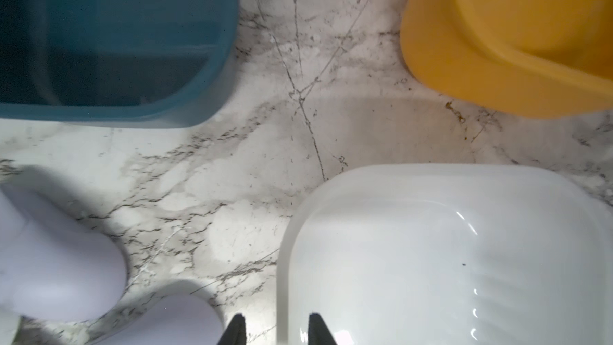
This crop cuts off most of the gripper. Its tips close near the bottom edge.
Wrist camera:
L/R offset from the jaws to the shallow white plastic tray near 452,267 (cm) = 12 right
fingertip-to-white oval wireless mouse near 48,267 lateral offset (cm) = 14 left
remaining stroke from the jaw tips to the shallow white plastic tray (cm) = 7
